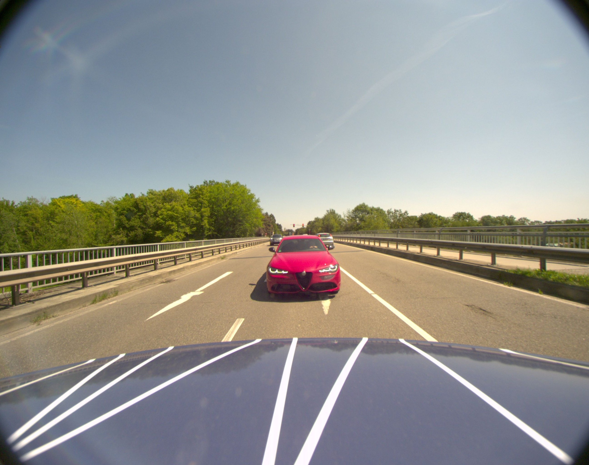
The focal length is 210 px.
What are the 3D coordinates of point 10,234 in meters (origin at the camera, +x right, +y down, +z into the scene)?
(-50.41, -0.06, 36.60)

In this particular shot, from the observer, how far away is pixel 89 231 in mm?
38501

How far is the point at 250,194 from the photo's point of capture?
52881 millimetres

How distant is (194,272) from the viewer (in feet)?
31.7

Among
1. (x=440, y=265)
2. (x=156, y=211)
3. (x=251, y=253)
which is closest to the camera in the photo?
(x=440, y=265)

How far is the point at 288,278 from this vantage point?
463 centimetres

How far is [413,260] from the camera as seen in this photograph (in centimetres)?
1008

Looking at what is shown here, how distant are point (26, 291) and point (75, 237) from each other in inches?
1688

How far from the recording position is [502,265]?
7.50 metres

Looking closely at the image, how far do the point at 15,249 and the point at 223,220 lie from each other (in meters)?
35.6

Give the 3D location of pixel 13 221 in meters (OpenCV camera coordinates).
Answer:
(-50.63, -2.41, 37.18)

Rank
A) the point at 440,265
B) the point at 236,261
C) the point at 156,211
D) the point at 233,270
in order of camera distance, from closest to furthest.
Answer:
the point at 440,265 < the point at 233,270 < the point at 236,261 < the point at 156,211

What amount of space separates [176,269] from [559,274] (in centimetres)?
1311

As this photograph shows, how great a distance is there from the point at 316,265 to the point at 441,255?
8.73m

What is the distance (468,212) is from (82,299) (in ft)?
276

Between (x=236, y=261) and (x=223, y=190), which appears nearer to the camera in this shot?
(x=236, y=261)

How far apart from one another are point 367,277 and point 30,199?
8957 cm

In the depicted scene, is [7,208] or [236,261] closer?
[236,261]

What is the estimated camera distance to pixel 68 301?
4879 millimetres

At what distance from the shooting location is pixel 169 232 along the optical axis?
3475 cm

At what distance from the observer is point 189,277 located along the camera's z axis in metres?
8.65

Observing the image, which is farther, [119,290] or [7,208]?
[7,208]

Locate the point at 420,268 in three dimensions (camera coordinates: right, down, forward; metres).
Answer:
(5.13, 1.39, 8.54)
